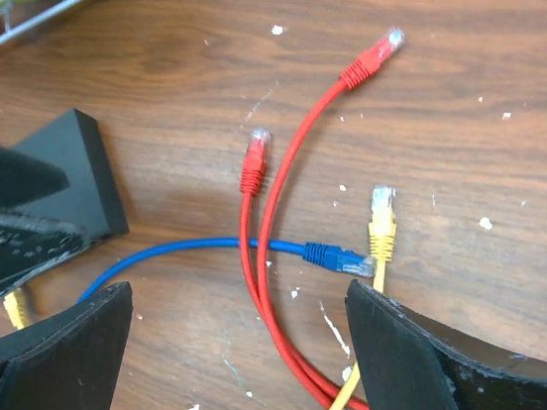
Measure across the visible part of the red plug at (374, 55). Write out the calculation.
Physical span ≈ 4.7 cm
Edges: (346, 84), (400, 30)
Apparent span = √((400 - 346)² + (84 - 30)²) = 76 px
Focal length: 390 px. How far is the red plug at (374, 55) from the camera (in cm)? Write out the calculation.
Distance = focal length × physical span / apparent span = 390 × 4.7 / 76 = 24.1 cm
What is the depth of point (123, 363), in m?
0.290
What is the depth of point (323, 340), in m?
0.242
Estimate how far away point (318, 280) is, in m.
0.245
